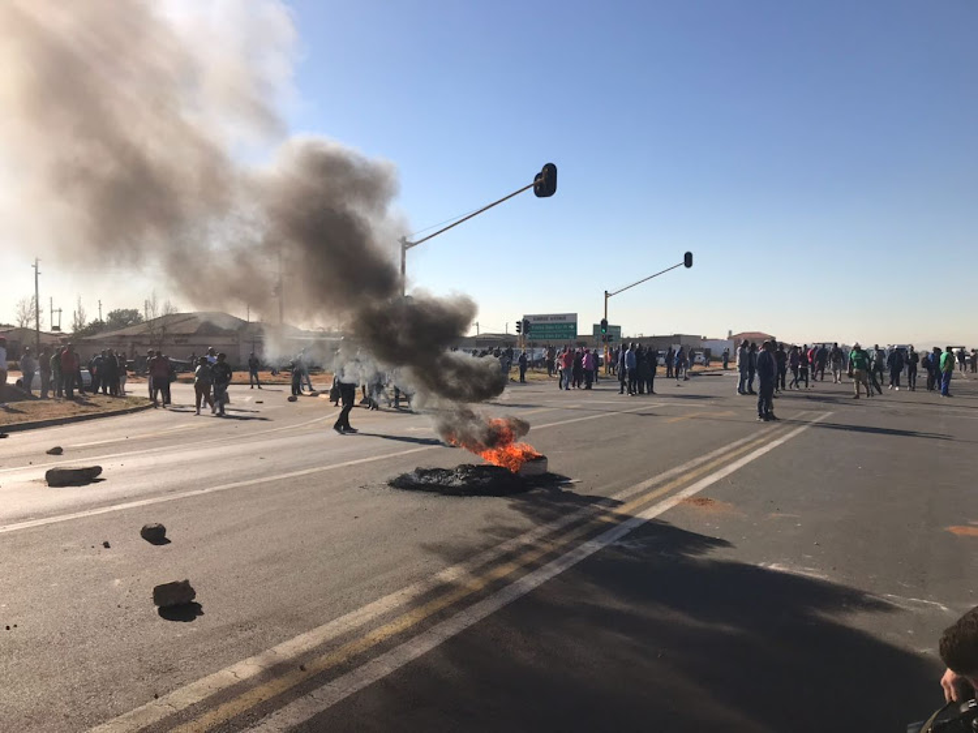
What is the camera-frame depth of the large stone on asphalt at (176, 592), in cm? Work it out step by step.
Edges: (151, 599), (195, 591)
True size across the line of sight ~ 27.7 cm
Apparent size = sqrt((195 - 151)**2 + (599 - 591)**2) = 45 px
Focal length ~ 690 px
Depth = focal length * true size / apparent size = 690 * 27.7 / 45 = 424.7 cm
